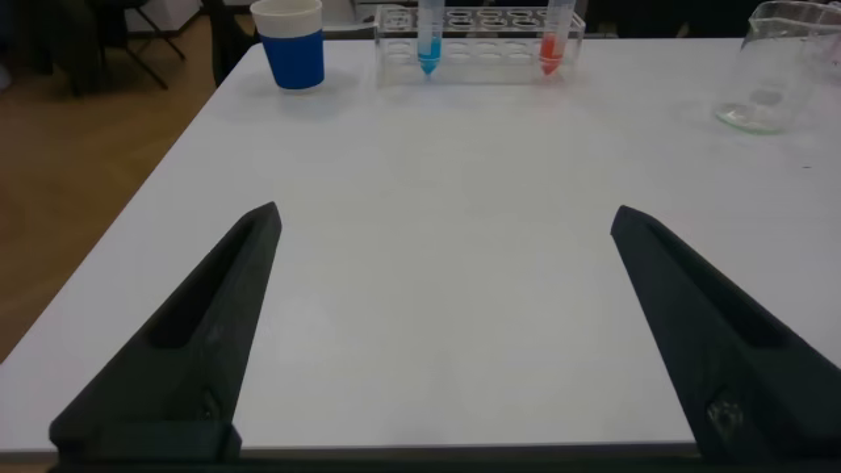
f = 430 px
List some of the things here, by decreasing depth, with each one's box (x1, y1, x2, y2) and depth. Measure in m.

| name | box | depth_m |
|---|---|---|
| clear test tube rack | [375, 5, 585, 87] | 0.568 |
| tube with red liquid | [540, 0, 576, 76] | 0.487 |
| tube with blue liquid | [418, 0, 445, 76] | 0.479 |
| blue and white cup | [250, 0, 325, 89] | 0.447 |
| glass beaker | [714, 1, 841, 134] | 0.379 |

